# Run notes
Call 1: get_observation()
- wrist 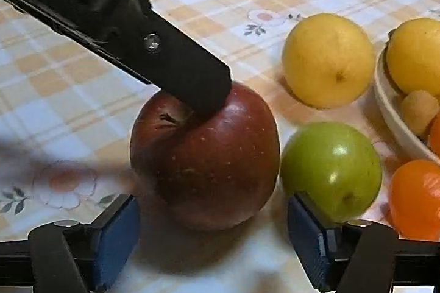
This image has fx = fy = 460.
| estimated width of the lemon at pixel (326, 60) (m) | 0.054 |
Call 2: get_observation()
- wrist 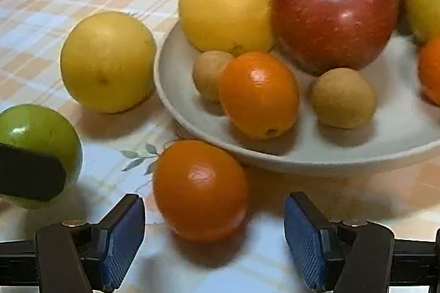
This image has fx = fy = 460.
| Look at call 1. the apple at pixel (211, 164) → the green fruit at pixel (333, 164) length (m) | 0.045 |
